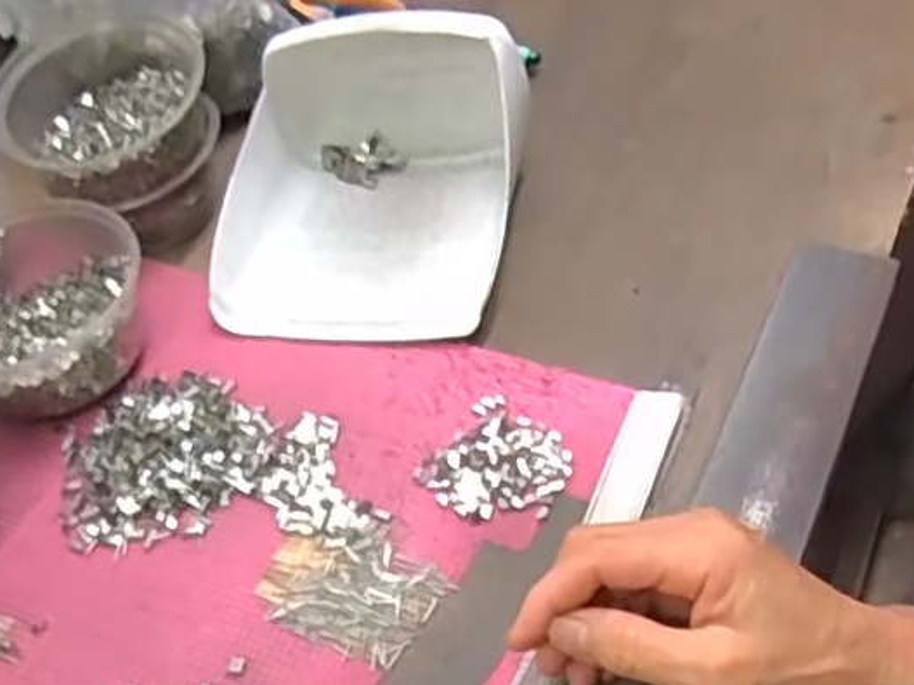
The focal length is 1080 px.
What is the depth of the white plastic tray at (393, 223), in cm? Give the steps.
Edges: (368, 13), (368, 344)
Real size ≈ 17.2 cm
Size in the image = 344 - 13 = 331 px
Depth = focal length × real size / size in the image = 1080 × 17.2 / 331 = 56.1 cm
